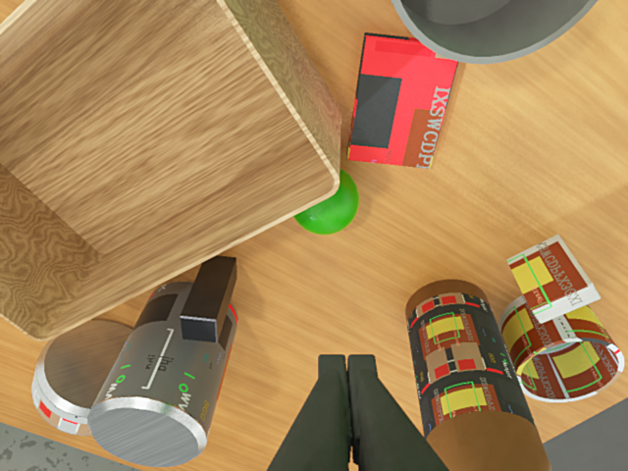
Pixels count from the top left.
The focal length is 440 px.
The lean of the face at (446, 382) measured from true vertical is 0°.
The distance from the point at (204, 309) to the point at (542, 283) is 21 cm.
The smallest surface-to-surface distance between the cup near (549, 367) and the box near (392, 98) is 14 cm.
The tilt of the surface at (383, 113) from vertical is 90°.
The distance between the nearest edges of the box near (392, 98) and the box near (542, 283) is 10 cm.
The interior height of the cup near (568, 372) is 5 cm.
